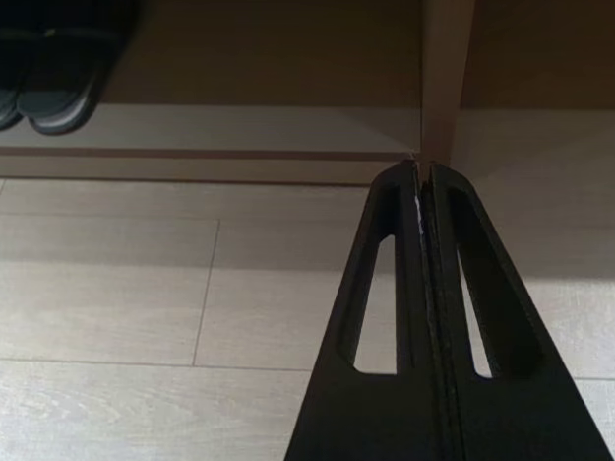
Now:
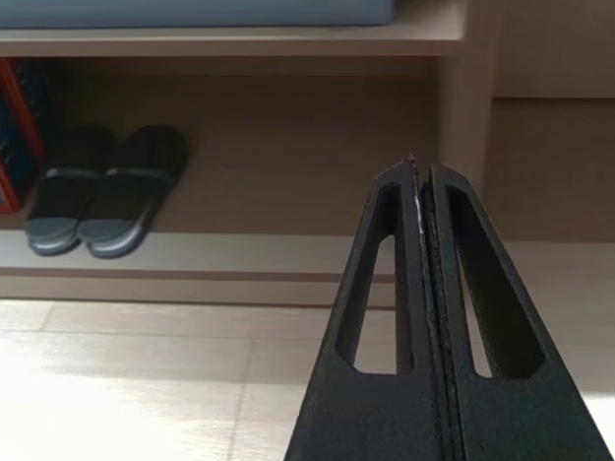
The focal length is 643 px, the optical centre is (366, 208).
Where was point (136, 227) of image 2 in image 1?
[82, 98]
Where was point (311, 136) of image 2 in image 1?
out of view
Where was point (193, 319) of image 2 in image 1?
[154, 199]
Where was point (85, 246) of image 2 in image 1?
[27, 122]
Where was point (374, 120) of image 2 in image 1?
out of view
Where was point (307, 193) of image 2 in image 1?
[275, 55]
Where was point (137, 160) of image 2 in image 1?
[79, 17]
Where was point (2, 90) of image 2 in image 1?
out of view
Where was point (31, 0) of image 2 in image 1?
out of view
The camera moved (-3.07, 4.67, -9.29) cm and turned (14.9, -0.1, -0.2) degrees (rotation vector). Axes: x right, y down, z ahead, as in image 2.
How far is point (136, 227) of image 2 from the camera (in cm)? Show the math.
Match in image 1: (82, 98)
Lens distortion: small
Without the rotation = (82, 98) rotated by (-14.9, 0.1, 0.2) degrees = (86, 265)
Parallax in x = 86 − 136 = -50 px
Pixels from centre = 86 − 366 = -280 px
Depth = (focal length × move right − pixels from centre × move ahead) / parallax = (643 × (-3.07) − (-280) × (-9.29)) / (-50) = (-1974.01 − 2601.2) / (-50) = -4575.21 / (-50) = 91.5 cm
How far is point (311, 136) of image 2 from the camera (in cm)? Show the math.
Match in image 1: out of view, so can't triangulate
Depth by eye ≈ 109.8 cm
